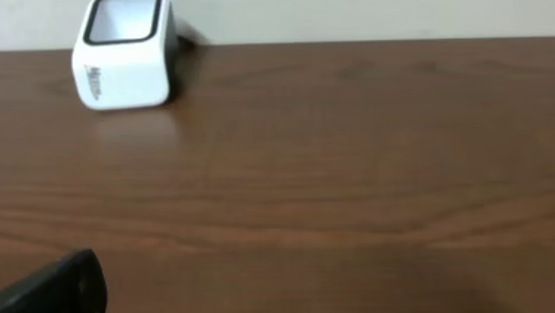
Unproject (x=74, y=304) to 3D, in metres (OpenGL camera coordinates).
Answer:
(-0.034, -0.025, -0.090)

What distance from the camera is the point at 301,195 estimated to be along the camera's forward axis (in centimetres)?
36.0

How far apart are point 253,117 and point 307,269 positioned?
18.9cm

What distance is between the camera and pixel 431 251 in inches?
11.85

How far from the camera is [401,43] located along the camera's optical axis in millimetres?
554

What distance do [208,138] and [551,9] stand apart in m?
0.42

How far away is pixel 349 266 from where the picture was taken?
301mm

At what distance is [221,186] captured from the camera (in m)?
0.38

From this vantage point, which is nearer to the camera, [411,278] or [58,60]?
[411,278]

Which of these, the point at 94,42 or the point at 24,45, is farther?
the point at 24,45

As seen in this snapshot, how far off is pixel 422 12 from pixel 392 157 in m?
0.24

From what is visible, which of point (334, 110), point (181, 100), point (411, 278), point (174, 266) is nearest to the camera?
point (411, 278)

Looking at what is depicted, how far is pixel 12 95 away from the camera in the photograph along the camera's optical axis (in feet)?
1.77

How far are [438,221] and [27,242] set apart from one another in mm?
280

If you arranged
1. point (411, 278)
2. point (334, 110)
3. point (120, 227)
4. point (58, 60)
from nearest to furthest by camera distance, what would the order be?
1. point (411, 278)
2. point (120, 227)
3. point (334, 110)
4. point (58, 60)

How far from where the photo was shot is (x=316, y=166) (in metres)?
0.39

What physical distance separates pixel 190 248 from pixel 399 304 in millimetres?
140

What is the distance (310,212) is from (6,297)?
271 millimetres

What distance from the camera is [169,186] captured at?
38.6 cm

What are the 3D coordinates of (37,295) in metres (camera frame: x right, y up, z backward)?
(-0.037, -0.022, -0.083)

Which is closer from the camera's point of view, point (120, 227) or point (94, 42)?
point (120, 227)

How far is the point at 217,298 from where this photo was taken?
29.6cm

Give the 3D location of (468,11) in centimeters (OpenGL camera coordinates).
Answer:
(22.4, 17.0, -53.0)
